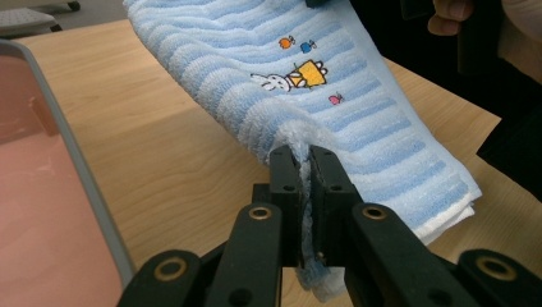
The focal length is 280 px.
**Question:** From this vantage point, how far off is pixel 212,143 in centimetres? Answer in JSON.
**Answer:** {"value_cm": 27.7}

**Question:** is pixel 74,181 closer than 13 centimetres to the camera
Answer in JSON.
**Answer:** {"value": false}

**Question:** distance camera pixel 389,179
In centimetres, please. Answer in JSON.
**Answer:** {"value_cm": 16.4}

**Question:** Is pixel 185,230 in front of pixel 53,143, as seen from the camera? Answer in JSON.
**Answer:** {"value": true}

